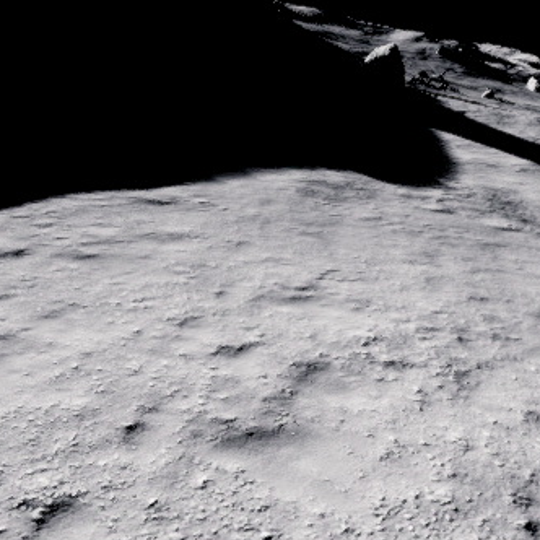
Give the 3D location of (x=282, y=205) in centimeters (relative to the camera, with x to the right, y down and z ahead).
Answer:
(26, -184, 1558)

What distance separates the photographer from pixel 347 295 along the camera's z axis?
1031cm

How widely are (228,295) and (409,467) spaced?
465 centimetres

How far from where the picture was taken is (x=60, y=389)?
6217 millimetres

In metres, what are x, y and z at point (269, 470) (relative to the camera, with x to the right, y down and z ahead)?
(-0.03, 2.14, 5.47)

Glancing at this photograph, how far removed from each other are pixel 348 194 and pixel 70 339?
13.0 meters

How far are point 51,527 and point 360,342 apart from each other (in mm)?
5505

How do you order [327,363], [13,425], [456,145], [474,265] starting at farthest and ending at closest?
[456,145]
[474,265]
[327,363]
[13,425]

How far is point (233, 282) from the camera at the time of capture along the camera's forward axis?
33.2ft

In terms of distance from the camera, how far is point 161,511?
186 inches

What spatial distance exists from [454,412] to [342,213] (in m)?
9.65

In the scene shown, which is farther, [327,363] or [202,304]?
[202,304]

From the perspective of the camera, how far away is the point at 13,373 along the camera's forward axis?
6.38m

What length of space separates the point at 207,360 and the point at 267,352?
3.20 ft

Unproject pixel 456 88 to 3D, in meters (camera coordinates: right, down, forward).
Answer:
(26.93, -26.71, 83.80)

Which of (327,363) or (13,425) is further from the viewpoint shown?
(327,363)

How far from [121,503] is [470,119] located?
43938mm

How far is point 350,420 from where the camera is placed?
6539mm

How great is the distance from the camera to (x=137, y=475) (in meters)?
5.10

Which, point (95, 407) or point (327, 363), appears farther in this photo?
point (327, 363)

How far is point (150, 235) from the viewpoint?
11.7 meters

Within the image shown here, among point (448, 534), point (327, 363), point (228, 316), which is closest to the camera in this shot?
point (448, 534)

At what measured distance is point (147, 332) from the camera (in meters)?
7.85
